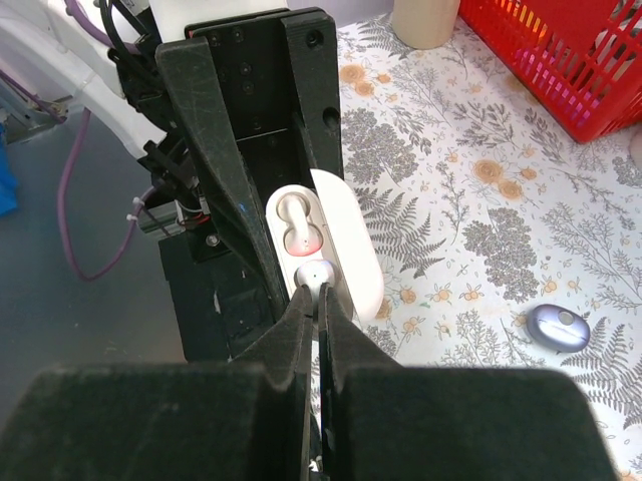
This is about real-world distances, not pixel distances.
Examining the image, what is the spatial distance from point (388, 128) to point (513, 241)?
246 mm

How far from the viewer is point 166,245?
1.823 ft

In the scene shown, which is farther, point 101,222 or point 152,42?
point 101,222

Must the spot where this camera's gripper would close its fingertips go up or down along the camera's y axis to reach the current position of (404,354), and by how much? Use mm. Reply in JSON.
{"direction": "down", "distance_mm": 110}

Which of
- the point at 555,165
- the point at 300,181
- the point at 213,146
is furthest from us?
the point at 555,165

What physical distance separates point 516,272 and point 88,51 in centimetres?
50.0

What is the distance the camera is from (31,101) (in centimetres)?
66.6

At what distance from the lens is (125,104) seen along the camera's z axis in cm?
40.7

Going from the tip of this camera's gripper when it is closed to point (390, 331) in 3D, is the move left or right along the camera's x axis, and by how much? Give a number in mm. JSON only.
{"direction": "right", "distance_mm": 85}

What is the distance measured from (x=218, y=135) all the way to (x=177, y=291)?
40.3 cm

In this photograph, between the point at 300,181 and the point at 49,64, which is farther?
the point at 49,64

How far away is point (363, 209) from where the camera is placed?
21.66 inches

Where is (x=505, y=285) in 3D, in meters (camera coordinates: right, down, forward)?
(0.228, 0.050, 0.488)

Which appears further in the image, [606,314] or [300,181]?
[606,314]

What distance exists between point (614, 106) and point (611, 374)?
0.320 m

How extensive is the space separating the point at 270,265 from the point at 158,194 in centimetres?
48.6

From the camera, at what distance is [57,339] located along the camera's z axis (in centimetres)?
51.4

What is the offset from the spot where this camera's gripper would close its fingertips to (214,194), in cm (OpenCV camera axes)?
(-5.0, -4.3, 4.1)

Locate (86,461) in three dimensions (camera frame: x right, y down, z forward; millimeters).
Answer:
(-18, 17, 30)

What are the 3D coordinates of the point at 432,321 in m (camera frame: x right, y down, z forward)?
(0.135, 0.093, 0.478)

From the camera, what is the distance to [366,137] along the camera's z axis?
1.973ft

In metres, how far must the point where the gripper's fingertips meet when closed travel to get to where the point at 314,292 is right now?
0.007

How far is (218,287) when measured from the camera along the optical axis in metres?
0.522

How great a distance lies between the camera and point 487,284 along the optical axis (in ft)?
1.609

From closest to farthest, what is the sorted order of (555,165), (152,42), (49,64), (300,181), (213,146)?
(213,146)
(300,181)
(152,42)
(49,64)
(555,165)

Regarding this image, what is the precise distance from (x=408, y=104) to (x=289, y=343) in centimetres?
60.2

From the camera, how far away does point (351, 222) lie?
0.495 feet
